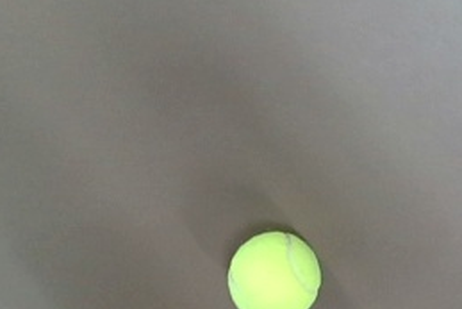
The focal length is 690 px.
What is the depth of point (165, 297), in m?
0.521
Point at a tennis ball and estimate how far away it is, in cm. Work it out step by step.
Location: (272, 274)
Edge pixels: (229, 277), (320, 277)
Apparent size = 320 - 229 = 91 px
Real size ~ 6.3 cm
Distance from the camera = focal length * real size / apparent size = 690 * 6.3 / 91 = 47.8 cm
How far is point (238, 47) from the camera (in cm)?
47.1
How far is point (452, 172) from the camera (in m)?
0.479
